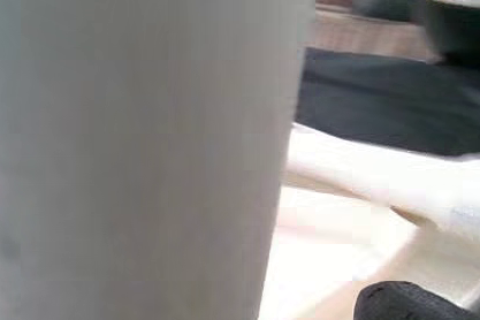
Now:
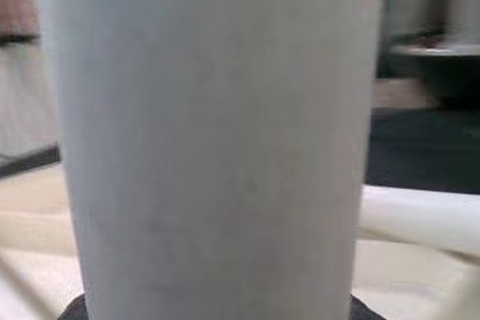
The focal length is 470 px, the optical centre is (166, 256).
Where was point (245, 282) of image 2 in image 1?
out of view
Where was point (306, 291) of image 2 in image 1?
out of view
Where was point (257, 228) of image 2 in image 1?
out of view
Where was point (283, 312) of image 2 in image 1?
out of view
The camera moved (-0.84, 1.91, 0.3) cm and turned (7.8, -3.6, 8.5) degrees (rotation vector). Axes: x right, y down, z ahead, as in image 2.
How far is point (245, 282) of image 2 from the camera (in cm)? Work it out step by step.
Match in image 1: out of view, so can't triangulate
Depth by eye ≈ 5.2 cm
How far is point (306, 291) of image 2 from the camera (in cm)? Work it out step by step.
Match in image 1: out of view, so can't triangulate
Depth by eye ≈ 5.4 cm
